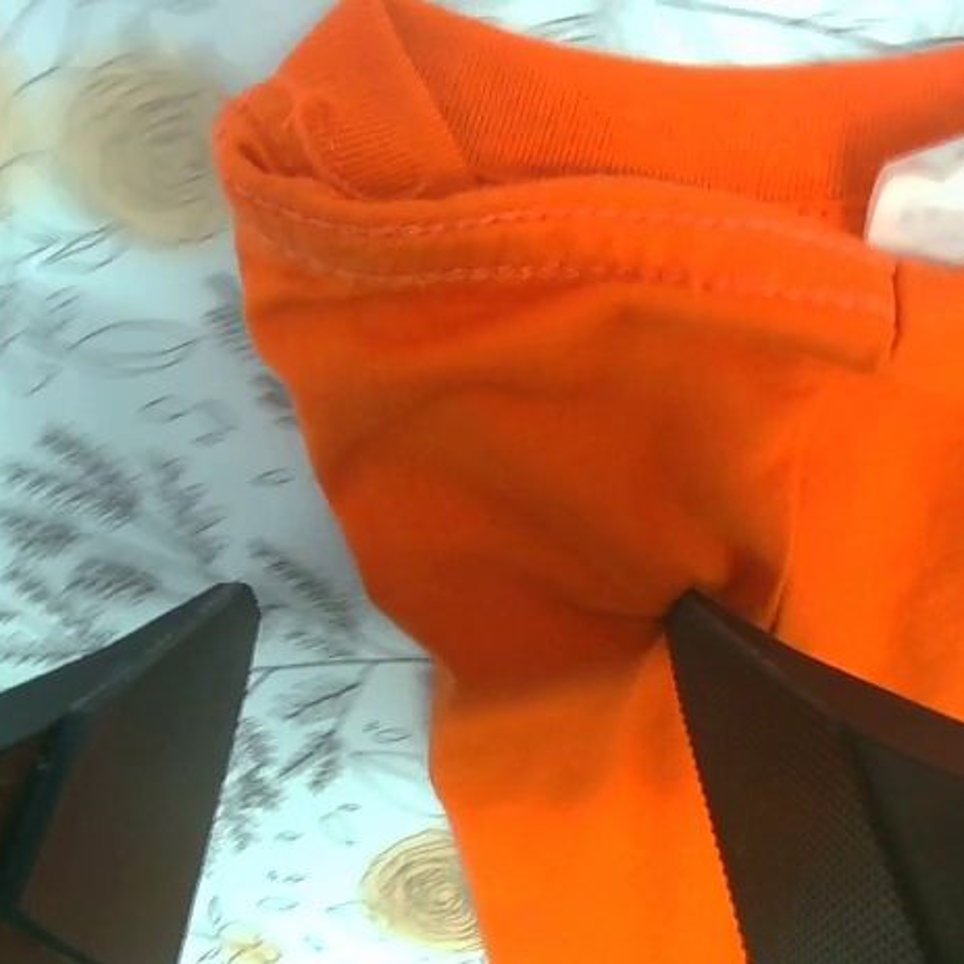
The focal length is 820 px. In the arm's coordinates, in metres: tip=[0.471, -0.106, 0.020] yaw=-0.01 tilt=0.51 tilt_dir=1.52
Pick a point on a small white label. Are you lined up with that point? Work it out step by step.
Small white label: pixel (958, 203)
Where the gripper would land: (454, 606)
Offset right in the picture ~ 0.072 m
Offset up in the picture ~ 0.070 m
Picture right, in the arm's axes = (cos(yaw), sin(yaw)) = (cos(-0.01), sin(-0.01)) = (1.000, -0.010)
Picture up, in the arm's axes = (-sin(yaw), cos(yaw)) = (0.010, 1.000)
Move = offset right * picture right + offset up * picture up = 0.072 * (1.000, -0.010) + 0.070 * (0.010, 1.000) = (0.073, 0.069) m
Target = tip + move = (0.471, -0.106) + (0.073, 0.069) = (0.544, -0.037) m
Length of the move = sqrt(0.073**2 + 0.069**2) = 0.100 m
Lined up (within 0.02 m)? 0.100 >= 0.02, so no
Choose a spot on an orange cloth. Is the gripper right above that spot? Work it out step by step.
Orange cloth: pixel (596, 352)
Where the gripper would land: (454, 606)
Offset right in the picture ~ 0.021 m
Offset up in the picture ~ 0.048 m
Picture right, in the arm's axes = (cos(yaw), sin(yaw)) = (cos(-0.01), sin(-0.01)) = (1.000, -0.010)
Picture up, in the arm's axes = (-sin(yaw), cos(yaw)) = (0.010, 1.000)
Move = offset right * picture right + offset up * picture up = 0.021 * (1.000, -0.010) + 0.048 * (0.010, 1.000) = (0.021, 0.048) m
Target = tip + move = (0.471, -0.106) + (0.021, 0.048) = (0.492, -0.058) m
Length of the move = sqrt(0.021**2 + 0.048**2) = 0.052 m
Lined up (within 0.02 m)? 0.052 >= 0.02, so no
